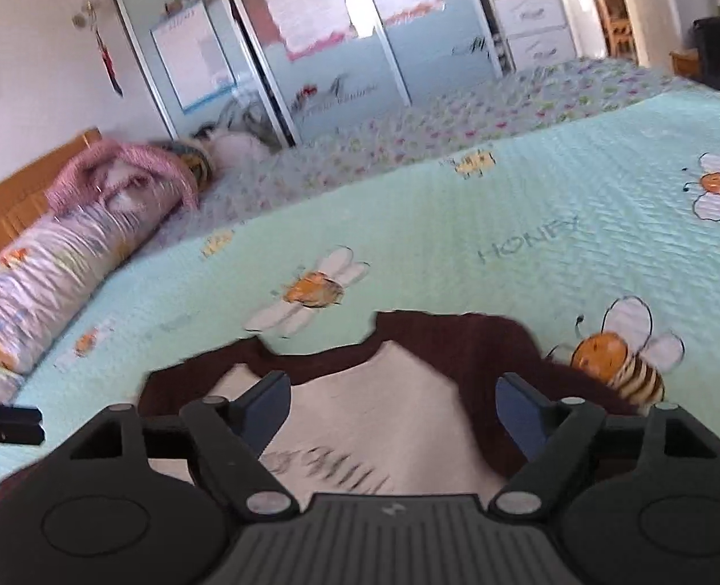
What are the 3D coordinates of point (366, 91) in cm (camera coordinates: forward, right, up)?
(218.0, 2.1, 111.2)

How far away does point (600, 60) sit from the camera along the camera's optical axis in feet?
3.538

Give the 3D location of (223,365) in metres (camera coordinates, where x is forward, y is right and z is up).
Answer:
(0.453, -0.152, -0.081)

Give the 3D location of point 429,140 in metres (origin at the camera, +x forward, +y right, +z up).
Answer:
(0.962, 0.161, 0.363)

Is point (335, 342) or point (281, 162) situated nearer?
point (335, 342)

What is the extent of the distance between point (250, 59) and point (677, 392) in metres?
2.511

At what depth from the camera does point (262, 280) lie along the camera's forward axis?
0.657 m

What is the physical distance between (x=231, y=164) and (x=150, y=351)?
4.290 feet

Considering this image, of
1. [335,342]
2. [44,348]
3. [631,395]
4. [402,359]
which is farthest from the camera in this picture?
[44,348]

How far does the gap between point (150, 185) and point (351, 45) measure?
1396mm

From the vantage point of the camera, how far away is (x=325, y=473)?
29.8cm

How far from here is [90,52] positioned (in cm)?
174.6

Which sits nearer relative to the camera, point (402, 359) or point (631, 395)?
point (631, 395)

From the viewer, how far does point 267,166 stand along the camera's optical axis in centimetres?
146.2

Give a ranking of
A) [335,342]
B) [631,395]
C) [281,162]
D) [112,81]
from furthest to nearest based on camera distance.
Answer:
[112,81] → [281,162] → [335,342] → [631,395]

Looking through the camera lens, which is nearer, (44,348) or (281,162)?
(44,348)

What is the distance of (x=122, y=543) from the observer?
0.148 ft

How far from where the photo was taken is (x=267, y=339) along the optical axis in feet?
1.679

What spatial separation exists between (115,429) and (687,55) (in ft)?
7.363

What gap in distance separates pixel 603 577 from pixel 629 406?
0.249m

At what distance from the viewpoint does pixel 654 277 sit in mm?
325

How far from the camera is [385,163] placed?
0.928 meters

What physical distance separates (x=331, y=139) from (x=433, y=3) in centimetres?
121.4
